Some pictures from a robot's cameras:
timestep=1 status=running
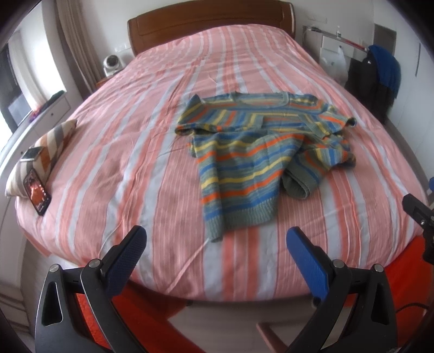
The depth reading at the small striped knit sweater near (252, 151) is 293 mm.
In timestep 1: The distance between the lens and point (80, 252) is 226 mm.
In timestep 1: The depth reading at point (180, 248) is 230 mm.
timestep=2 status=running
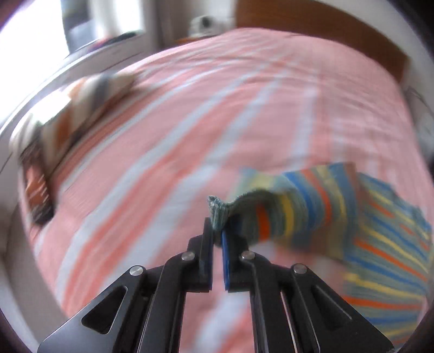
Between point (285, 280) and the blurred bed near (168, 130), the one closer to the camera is point (285, 280).
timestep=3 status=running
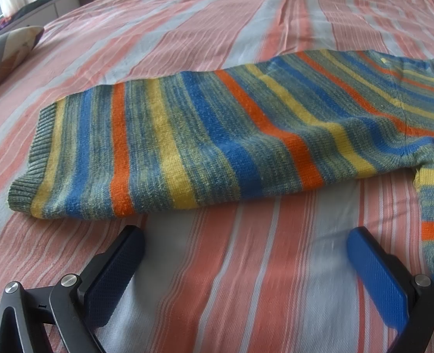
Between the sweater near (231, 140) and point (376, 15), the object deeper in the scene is point (376, 15).
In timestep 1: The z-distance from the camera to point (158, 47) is 1272 mm.
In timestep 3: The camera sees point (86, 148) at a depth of 131 mm.
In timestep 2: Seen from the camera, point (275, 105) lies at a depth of 320 mm.
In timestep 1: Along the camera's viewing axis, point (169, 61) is 911 mm out.
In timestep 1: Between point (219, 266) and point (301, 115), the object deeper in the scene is point (301, 115).
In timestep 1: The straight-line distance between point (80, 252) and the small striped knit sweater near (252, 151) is 389 mm.
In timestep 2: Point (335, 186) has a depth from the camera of 146 mm.
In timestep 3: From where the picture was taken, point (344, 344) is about 62 mm away.
